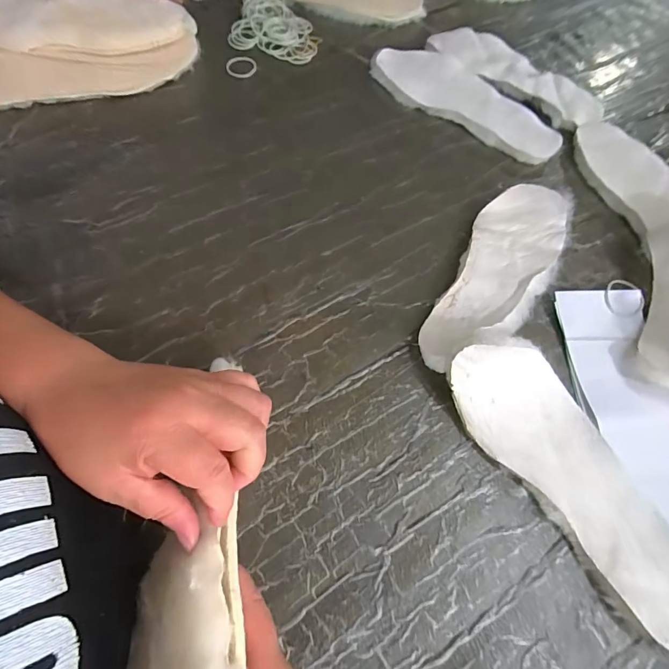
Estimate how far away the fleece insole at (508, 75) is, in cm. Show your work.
Edge pixels: (445, 31), (593, 122)
Actual size ≈ 24.7 cm
Apparent size = √((593 − 445)² + (122 − 31)²) = 174 px
Focal length ≈ 400 px
Depth = focal length × actual size ÷ apparent size = 400 × 24.7 ÷ 174 = 56.8 cm
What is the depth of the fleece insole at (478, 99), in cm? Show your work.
Edge pixels: (373, 56), (561, 147)
Actual size ≈ 28.3 cm
Apparent size = √((561 − 373)² + (147 − 56)²) = 209 px
Depth = focal length × actual size ÷ apparent size = 400 × 28.3 ÷ 209 = 54.2 cm
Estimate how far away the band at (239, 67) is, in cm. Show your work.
Edge pixels: (225, 67), (257, 67)
Actual size ≈ 4.5 cm
Apparent size = 257 − 225 = 32 px
Depth = focal length × actual size ÷ apparent size = 400 × 4.5 ÷ 32 = 56.2 cm
